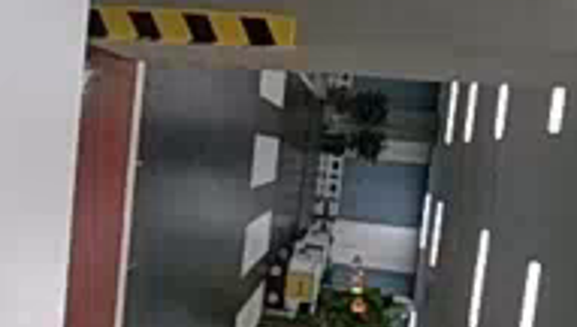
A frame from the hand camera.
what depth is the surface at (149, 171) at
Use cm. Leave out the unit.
333.3
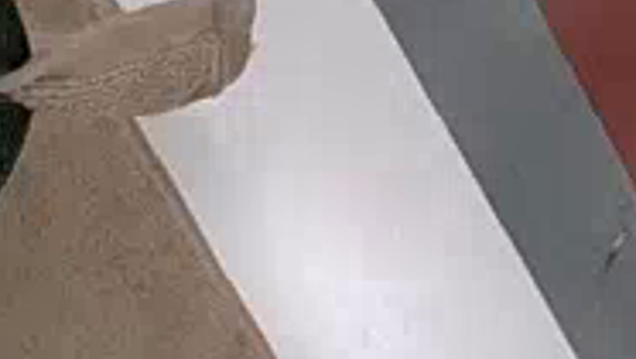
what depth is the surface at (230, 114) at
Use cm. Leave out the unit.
40.4
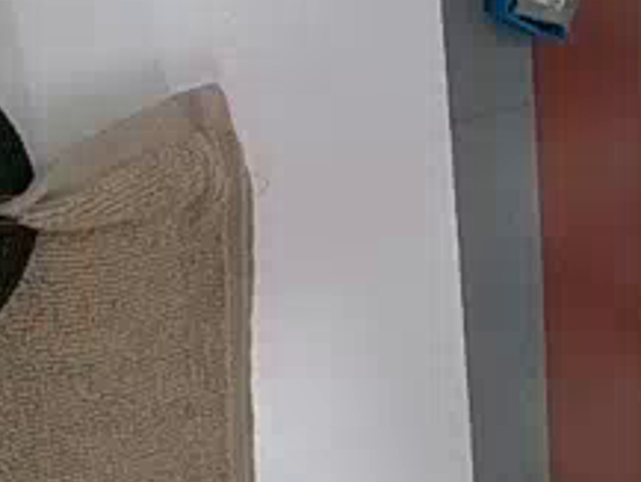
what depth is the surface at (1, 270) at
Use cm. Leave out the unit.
16.8
